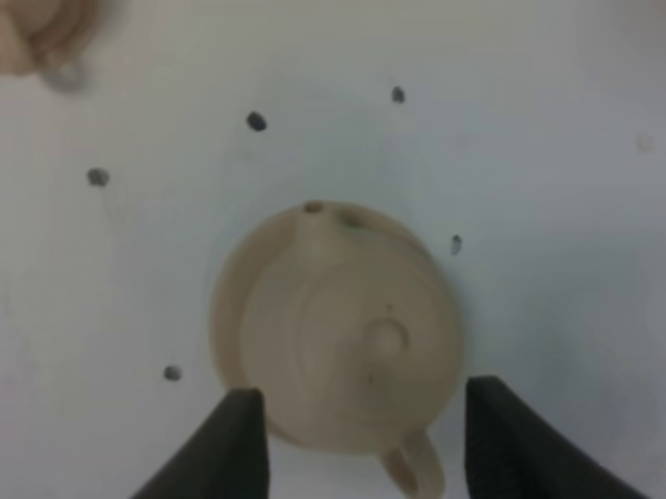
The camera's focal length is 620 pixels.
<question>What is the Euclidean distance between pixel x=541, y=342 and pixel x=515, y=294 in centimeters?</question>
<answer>2.7 centimeters.</answer>
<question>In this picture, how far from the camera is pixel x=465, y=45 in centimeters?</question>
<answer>31.0 centimeters.</answer>
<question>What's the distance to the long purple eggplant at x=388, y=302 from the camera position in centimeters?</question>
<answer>There isn't a long purple eggplant in this view.</answer>
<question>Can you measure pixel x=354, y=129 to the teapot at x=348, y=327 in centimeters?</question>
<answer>11.2 centimeters.</answer>
